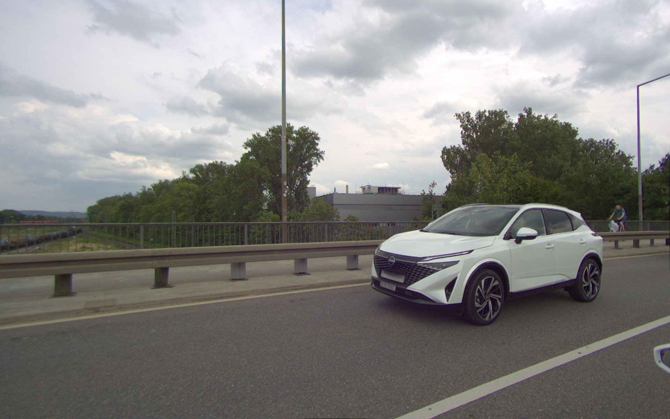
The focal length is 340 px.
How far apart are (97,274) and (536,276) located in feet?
25.4

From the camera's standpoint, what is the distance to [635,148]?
1973 centimetres

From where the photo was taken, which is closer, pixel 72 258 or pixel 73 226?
pixel 72 258

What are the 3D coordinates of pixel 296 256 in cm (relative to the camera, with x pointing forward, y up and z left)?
(720, -89, 87)

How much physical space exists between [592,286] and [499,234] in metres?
2.65

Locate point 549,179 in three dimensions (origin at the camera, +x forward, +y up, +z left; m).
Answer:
(59.98, 5.41, -36.90)

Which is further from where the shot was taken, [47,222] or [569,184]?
[569,184]

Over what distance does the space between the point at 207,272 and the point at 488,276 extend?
17.1ft

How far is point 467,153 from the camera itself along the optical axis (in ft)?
246

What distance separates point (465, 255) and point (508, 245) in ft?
2.26

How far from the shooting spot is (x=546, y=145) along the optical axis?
73986mm

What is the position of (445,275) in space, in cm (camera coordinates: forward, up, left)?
(472, -84, -149)

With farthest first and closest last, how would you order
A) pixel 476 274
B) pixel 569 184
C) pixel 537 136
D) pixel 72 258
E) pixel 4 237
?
pixel 537 136 > pixel 569 184 > pixel 4 237 > pixel 72 258 > pixel 476 274

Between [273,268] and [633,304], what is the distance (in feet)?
21.0

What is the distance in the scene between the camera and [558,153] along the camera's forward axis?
226 ft

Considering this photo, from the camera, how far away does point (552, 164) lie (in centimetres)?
6262

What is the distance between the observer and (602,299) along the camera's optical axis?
5.70 metres

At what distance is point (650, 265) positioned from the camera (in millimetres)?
9282

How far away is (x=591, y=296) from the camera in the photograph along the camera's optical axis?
19.1 ft

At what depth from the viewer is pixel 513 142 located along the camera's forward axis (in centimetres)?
6636

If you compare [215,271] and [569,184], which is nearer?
[215,271]

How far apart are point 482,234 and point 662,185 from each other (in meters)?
42.2

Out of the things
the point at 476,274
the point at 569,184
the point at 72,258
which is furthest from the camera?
the point at 569,184
